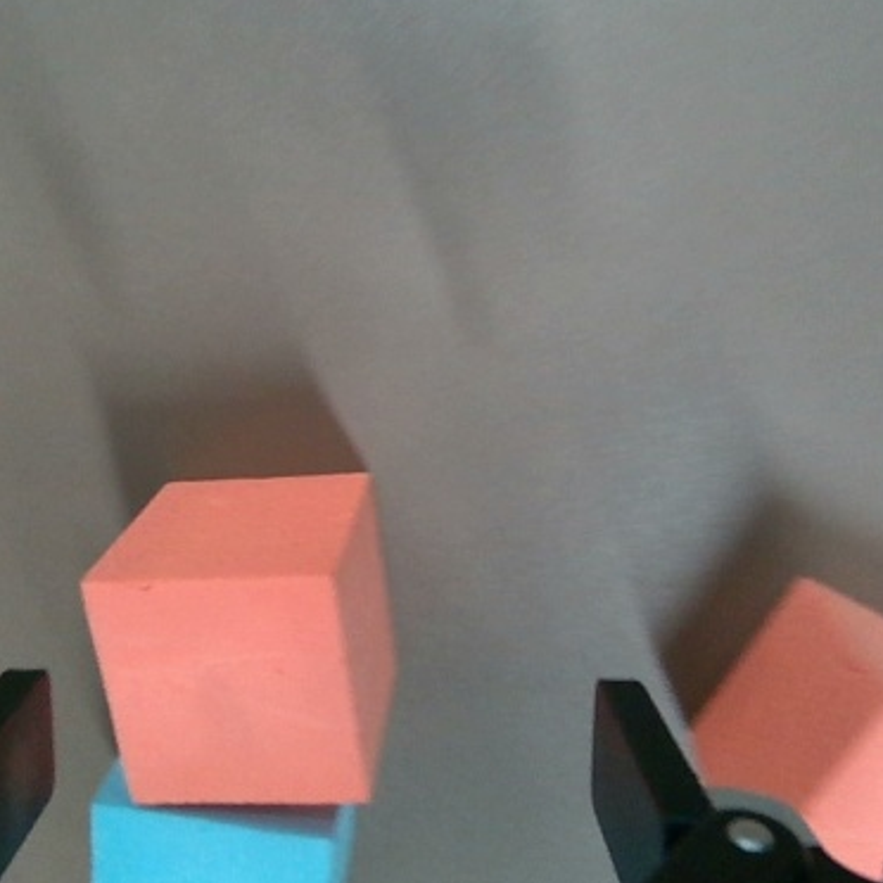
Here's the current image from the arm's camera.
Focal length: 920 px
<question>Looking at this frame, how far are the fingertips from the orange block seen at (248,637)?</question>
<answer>Roughly 1.9 inches.</answer>
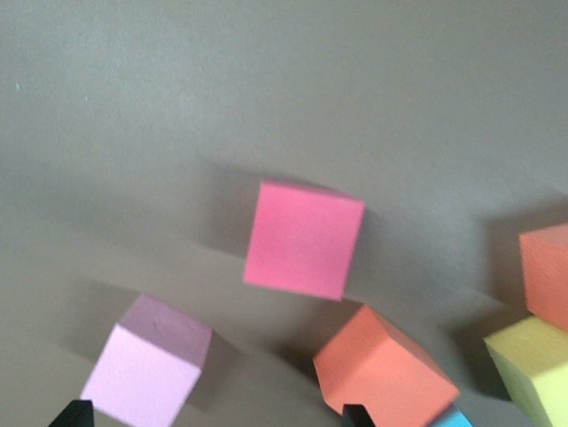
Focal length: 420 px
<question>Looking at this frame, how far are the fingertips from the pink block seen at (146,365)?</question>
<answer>Roughly 4.4 inches.</answer>
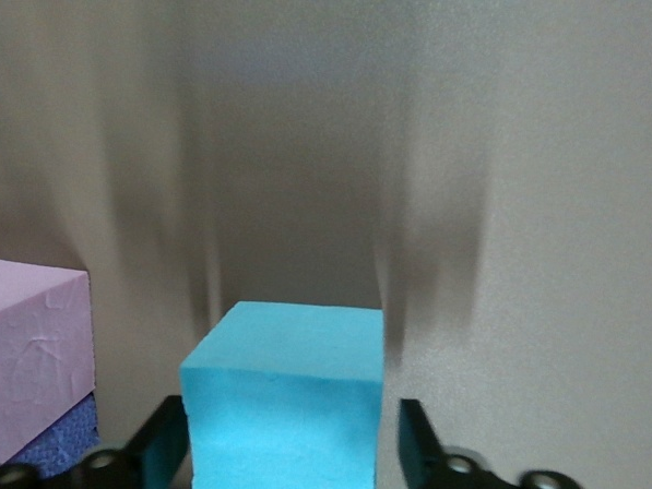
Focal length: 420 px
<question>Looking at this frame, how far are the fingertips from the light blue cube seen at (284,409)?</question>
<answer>Roughly 1.9 inches.</answer>
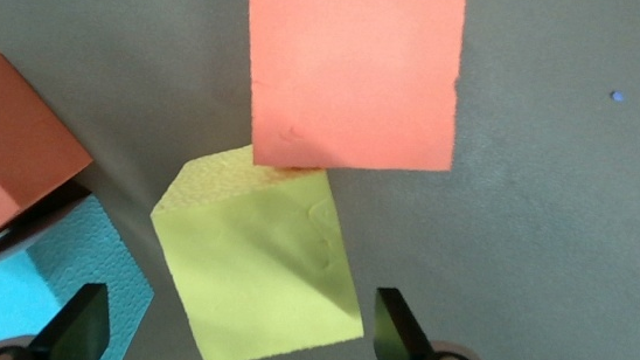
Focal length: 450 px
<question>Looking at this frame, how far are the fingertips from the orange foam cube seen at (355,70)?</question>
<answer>Roughly 3.7 inches.</answer>
